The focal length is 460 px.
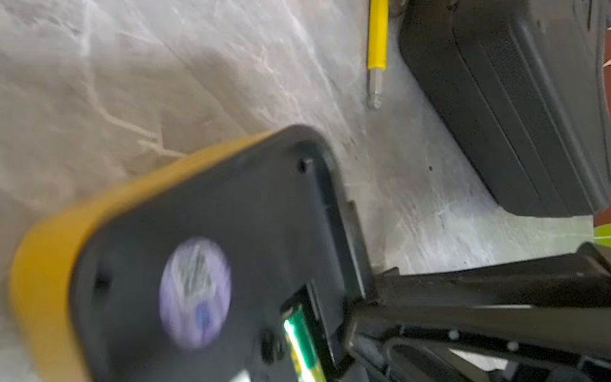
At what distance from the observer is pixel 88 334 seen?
3.52 inches

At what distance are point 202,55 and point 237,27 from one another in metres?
0.023

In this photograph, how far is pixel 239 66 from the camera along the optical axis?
0.593 feet

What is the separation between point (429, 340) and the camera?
0.507 feet

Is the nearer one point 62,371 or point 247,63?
point 62,371

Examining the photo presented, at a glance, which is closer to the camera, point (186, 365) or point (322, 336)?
point (186, 365)

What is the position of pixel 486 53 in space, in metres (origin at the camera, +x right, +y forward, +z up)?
(0.088, 0.259, 0.065)

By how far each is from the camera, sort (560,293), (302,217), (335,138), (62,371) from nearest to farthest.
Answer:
(62,371) → (302,217) → (560,293) → (335,138)

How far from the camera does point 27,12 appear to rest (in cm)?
11.6

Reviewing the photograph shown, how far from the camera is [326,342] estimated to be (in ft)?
0.506

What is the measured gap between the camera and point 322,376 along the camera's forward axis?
0.497 feet

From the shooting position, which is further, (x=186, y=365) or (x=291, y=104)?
(x=291, y=104)

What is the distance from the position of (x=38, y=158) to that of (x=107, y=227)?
4.0 cm

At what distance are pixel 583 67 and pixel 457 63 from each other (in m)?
0.101

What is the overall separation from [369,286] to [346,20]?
132mm

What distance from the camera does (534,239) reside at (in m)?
0.455

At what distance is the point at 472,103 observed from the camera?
0.292m

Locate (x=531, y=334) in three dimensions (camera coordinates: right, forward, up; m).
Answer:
(0.059, 0.142, -0.037)

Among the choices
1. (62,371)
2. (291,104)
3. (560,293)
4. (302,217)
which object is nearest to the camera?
(62,371)

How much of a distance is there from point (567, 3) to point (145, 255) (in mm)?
295

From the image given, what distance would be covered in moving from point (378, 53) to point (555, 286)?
133mm

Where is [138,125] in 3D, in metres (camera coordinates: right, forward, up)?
(-0.055, 0.142, 0.020)

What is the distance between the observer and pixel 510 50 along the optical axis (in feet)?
0.836
